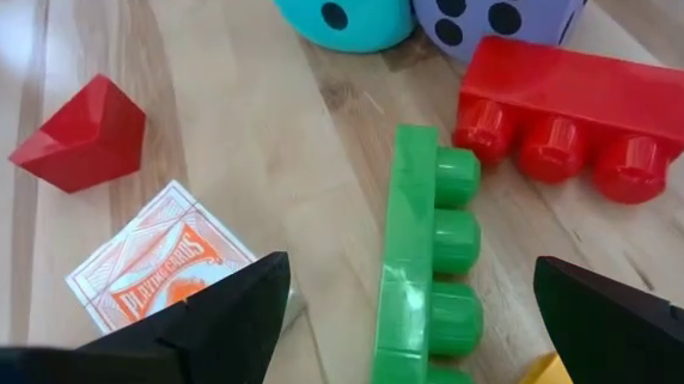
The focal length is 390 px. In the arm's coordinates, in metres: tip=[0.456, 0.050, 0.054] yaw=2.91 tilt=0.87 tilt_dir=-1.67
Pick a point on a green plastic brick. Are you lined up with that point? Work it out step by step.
Green plastic brick: pixel (431, 309)
Spot straight below the gripper: (422, 302)
Gap right in the image ≈ 0.003 m
Gap up in the image ≈ -0.001 m
Image right, in the arm's axes = (cos(yaw), sin(yaw)) = (cos(2.91), sin(2.91)) = (-0.973, 0.230)
Image up, in the arm's axes = (-sin(yaw), cos(yaw)) = (-0.230, -0.973)
Move = gap right × image right + gap up × image up = 0.003 × (-0.973, 0.230) + (-0.001) × (-0.230, -0.973) = (-0.003, 0.002) m
New position = tip + move = (0.456, 0.050) + (-0.003, 0.002) = (0.453, 0.052) m
Length of the move = √((-0.003)² + 0.002²) = 0.004 m
Lined up (within 0.02 m)? 0.004 < 0.02, so yes
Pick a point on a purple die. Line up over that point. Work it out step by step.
Purple die: pixel (463, 12)
Spot straight below the gripper: (422, 302)
Gap right in the image ≈ 0.030 m
Gap up in the image ≈ 0.143 m
Image right, in the arm's axes = (cos(yaw), sin(yaw)) = (cos(2.91), sin(2.91)) = (-0.973, 0.230)
Image up, in the arm's axes = (-sin(yaw), cos(yaw)) = (-0.230, -0.973)
Move = gap right × image right + gap up × image up = 0.030 × (-0.973, 0.230) + 0.143 × (-0.230, -0.973) = (-0.062, -0.132) m
New position = tip + move = (0.456, 0.050) + (-0.062, -0.132) = (0.394, -0.082) m
Length of the move = √((-0.062)² + (-0.132)²) = 0.146 m
Lined up already (within 0.02 m)? 0.146 ≥ 0.02, so no
